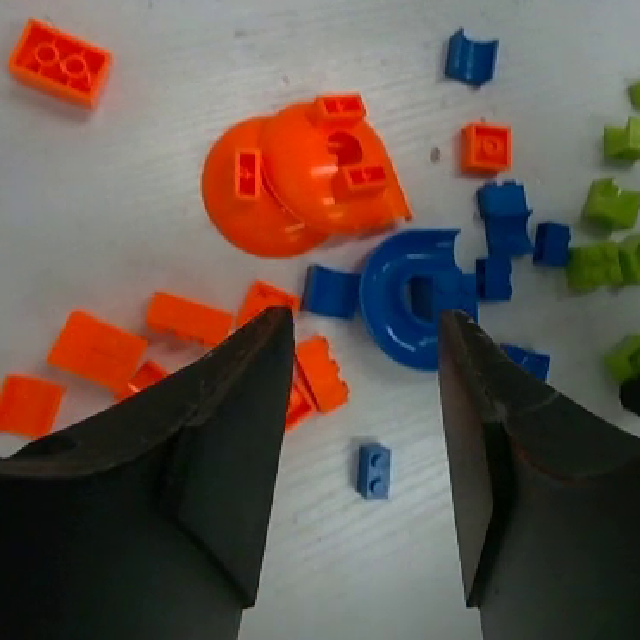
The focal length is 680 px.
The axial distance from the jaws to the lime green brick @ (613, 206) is 9 cm.
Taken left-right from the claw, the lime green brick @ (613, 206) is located 9 cm to the right.
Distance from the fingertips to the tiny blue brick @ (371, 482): 9 cm.
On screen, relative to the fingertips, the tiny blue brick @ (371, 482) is lower.
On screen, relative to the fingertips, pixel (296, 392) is lower.
